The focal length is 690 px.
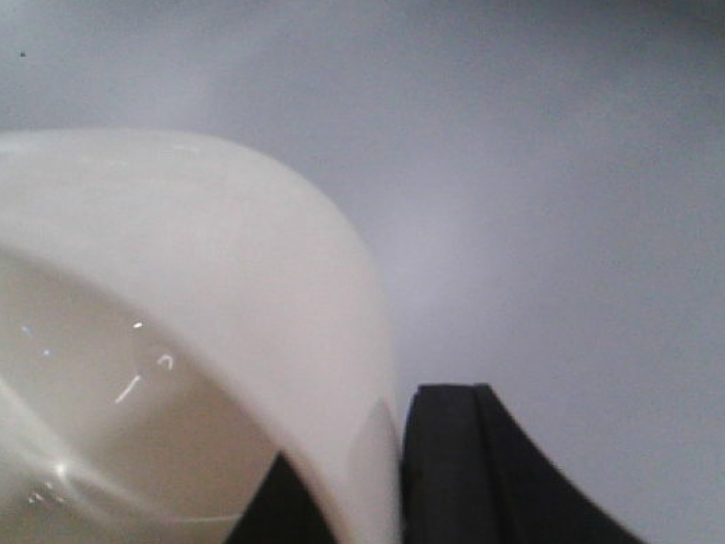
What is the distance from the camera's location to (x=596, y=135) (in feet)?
5.10

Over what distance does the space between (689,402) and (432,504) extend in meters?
1.22

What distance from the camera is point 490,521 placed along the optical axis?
0.284ft

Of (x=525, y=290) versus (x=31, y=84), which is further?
(x=31, y=84)

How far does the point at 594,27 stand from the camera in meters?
1.78

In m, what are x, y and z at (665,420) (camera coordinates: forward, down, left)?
(1.151, 0.250, -0.509)

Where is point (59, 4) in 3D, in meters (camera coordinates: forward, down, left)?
(2.086, -0.798, 0.902)

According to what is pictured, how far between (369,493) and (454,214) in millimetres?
1409

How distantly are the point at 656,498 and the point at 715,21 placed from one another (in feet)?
4.16

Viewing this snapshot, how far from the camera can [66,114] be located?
72.99 inches

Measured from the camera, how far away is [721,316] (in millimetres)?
1246

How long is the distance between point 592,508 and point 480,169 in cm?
150.3

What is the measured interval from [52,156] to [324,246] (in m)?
0.08

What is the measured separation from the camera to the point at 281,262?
152 millimetres

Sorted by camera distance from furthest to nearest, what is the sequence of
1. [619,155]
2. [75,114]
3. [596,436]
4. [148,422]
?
[75,114] > [619,155] > [596,436] > [148,422]

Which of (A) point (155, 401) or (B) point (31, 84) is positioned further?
(B) point (31, 84)

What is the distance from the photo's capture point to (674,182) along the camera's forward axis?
56.72 inches

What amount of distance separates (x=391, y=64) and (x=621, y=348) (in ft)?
3.19

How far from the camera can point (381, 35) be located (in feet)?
6.17

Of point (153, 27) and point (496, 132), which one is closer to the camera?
point (496, 132)

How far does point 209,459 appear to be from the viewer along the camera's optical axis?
16.8 centimetres

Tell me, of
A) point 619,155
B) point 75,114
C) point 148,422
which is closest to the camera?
point 148,422

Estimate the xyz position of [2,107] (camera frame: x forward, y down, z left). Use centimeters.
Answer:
(178.5, -41.7, 90.9)
